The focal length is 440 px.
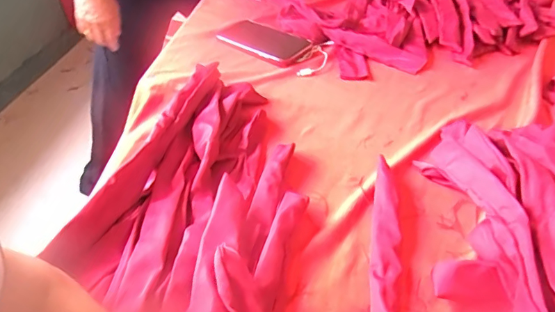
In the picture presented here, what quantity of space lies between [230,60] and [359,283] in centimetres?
43.4

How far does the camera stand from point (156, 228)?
15.91 inches

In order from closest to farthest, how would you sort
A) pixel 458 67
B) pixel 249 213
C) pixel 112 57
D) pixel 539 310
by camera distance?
pixel 539 310 → pixel 249 213 → pixel 458 67 → pixel 112 57

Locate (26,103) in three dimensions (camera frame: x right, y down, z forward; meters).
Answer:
(-1.168, -0.242, 2.108)

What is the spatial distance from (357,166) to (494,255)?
182 mm

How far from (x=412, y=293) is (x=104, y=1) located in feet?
3.002

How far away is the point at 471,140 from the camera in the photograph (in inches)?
18.88

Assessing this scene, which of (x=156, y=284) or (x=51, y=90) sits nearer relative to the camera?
(x=156, y=284)

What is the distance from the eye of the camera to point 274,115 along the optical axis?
584mm

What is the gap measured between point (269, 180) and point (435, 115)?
0.262m

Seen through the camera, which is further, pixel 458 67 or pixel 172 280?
pixel 458 67

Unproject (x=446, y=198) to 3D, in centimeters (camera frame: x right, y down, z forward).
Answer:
(18.2, 4.5, 46.4)

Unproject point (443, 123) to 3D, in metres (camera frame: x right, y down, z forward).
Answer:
(0.213, -0.041, 0.563)

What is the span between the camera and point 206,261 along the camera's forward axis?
36.6cm

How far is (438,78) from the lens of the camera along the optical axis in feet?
2.214

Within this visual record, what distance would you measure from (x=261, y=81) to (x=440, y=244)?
1.118ft

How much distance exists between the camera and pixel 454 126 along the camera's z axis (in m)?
0.532

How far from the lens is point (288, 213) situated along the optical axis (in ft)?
1.349

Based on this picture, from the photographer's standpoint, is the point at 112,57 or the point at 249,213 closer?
the point at 249,213

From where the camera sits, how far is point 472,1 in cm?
85.5

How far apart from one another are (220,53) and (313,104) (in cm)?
20.1

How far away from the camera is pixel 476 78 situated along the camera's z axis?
2.218ft

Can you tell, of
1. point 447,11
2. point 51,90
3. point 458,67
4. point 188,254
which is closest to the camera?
point 188,254
